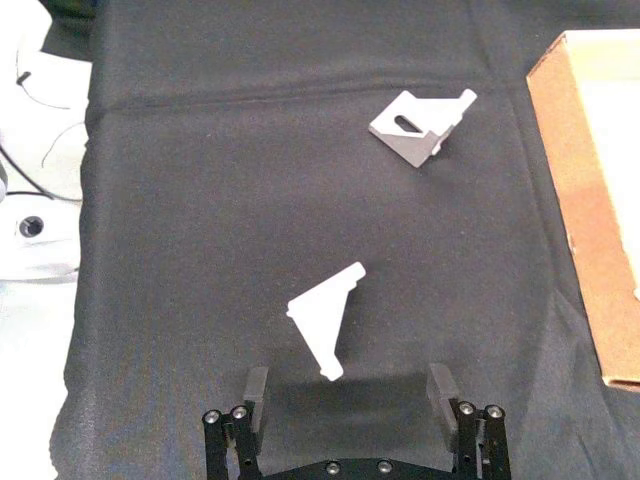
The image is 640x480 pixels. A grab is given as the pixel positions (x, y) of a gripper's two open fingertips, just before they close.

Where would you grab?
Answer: [[388, 157], [456, 97]]

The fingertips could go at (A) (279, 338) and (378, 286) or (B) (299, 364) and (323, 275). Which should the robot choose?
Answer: A

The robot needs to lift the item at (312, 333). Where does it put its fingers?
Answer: [[267, 308], [356, 328]]

